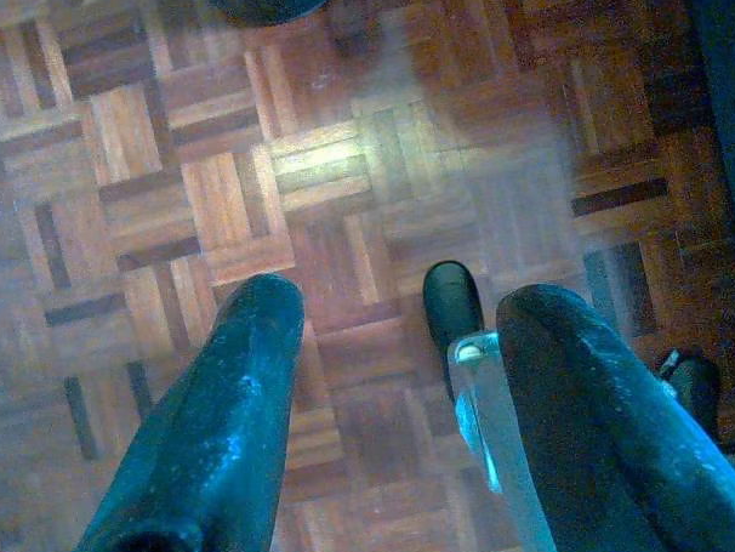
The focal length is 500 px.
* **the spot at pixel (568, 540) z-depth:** 2.7 inches
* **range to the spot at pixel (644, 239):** 24.9 inches
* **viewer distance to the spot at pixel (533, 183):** 25.0 inches
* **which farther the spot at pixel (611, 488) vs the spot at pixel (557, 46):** the spot at pixel (557, 46)
